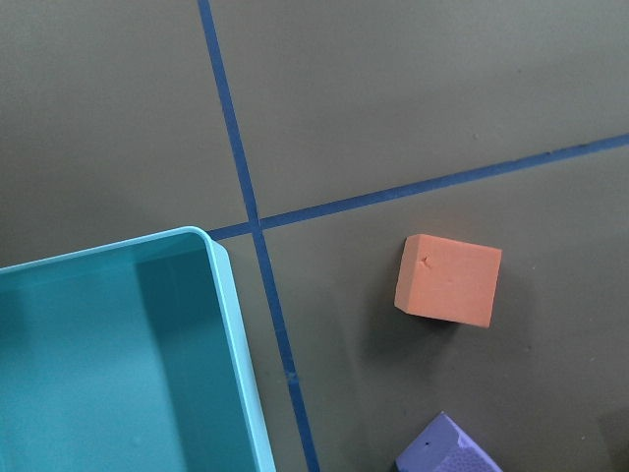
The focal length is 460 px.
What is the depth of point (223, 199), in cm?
40.0
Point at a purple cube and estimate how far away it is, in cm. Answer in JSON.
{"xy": [442, 449], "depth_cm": 35.4}
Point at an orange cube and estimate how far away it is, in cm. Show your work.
Pixel: (448, 275)
Endpoints: (400, 271), (495, 288)
Apparent size = sqrt((495 - 400)^2 + (288 - 271)^2) = 97 px
Real size ≈ 7.4 cm
Distance from the camera = focal length * real size / apparent size = 460 * 7.4 / 97 = 35.1 cm
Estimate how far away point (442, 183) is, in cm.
40.3
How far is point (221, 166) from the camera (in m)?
0.401
